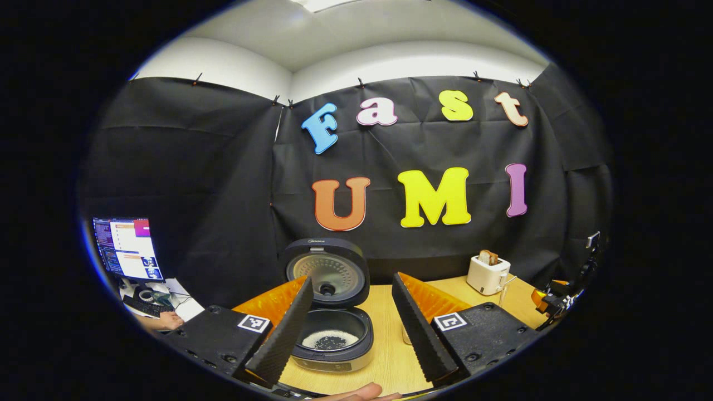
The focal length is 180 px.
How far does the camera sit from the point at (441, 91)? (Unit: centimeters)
67.4 centimeters

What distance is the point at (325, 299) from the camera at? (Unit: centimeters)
38.7 centimeters

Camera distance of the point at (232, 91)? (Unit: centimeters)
64.8 centimeters

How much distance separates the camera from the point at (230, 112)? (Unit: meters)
0.680 meters

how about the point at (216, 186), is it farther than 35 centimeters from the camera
Yes

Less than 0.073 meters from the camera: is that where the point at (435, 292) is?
No

